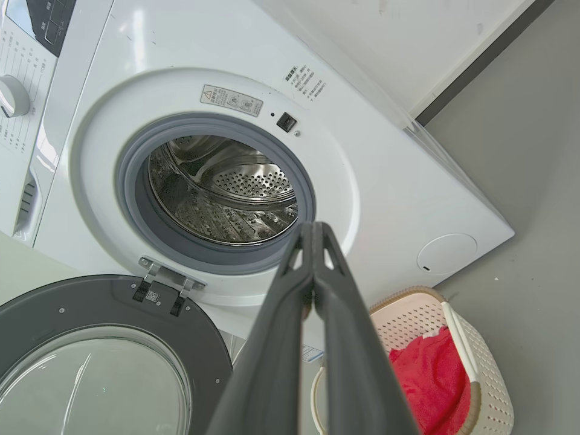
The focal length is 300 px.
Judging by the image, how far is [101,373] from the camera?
0.504 metres

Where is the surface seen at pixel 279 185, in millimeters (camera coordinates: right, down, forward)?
(-34, -98, 927)

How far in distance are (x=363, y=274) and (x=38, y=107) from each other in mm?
598

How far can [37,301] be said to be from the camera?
50.2cm

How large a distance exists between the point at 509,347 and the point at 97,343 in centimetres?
69.5

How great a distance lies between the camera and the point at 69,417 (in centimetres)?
47.4

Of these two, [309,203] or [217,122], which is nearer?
[217,122]

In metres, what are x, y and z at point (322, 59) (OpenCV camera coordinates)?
(0.041, -0.198, 0.368)

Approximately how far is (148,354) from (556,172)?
2.782ft

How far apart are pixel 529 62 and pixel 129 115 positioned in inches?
37.65

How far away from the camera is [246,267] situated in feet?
2.091

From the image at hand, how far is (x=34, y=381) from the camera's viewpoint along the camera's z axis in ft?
1.527

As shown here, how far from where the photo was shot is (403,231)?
529 mm

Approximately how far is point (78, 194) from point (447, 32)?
3.306 ft

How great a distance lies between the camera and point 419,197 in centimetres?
48.3

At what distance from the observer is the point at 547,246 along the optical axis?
0.500m

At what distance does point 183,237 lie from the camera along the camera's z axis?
64.5 centimetres

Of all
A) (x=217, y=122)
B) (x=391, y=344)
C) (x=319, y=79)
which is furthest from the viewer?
(x=391, y=344)

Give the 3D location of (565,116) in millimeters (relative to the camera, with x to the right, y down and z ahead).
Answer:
(587, -216, 582)

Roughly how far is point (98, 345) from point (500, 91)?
109.4 centimetres

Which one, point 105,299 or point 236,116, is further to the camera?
point 105,299

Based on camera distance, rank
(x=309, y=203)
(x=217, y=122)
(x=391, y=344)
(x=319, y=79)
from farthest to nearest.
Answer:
1. (x=391, y=344)
2. (x=309, y=203)
3. (x=217, y=122)
4. (x=319, y=79)
